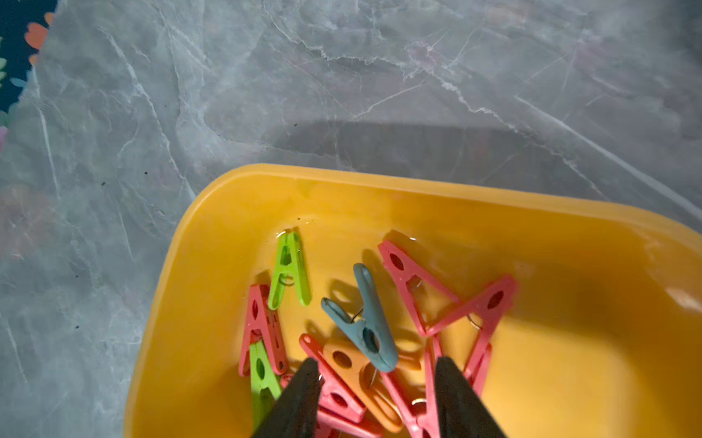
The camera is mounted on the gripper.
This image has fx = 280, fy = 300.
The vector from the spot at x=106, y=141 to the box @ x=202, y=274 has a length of 243 mm.
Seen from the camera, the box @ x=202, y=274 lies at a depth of 163 mm.
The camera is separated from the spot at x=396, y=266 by 172 mm.
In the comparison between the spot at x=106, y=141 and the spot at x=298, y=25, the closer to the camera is the spot at x=298, y=25.
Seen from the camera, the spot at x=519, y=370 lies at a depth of 146 mm.
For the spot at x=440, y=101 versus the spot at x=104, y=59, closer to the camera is the spot at x=440, y=101.
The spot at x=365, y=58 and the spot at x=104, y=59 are 322 mm apart.
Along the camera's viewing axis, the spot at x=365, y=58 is 216 mm out.
